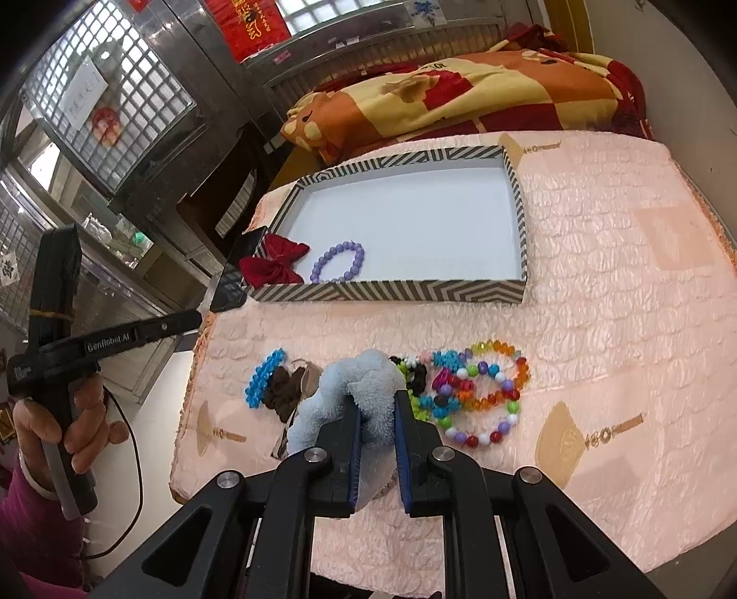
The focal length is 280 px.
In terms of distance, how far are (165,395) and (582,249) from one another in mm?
2301

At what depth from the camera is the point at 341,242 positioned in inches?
13.87

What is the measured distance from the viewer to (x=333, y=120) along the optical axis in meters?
0.362

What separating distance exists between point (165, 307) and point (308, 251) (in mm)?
1999

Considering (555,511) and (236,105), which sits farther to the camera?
(236,105)

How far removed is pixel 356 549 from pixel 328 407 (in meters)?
0.164

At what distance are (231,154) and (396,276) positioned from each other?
1.812 ft

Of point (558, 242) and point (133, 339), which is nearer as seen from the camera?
point (133, 339)

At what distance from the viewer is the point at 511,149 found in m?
0.315

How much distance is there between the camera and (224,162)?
49.6 cm

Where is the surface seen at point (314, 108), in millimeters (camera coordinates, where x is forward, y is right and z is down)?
(394, -103, -391)

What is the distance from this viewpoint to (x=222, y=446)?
27.4 centimetres

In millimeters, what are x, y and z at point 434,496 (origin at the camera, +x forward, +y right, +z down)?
(62, 16, 43)

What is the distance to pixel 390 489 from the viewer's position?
0.199 meters

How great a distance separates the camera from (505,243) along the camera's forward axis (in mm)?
263

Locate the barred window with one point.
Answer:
(349, 14)

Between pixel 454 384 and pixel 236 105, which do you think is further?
pixel 236 105

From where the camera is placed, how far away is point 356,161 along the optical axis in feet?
1.320
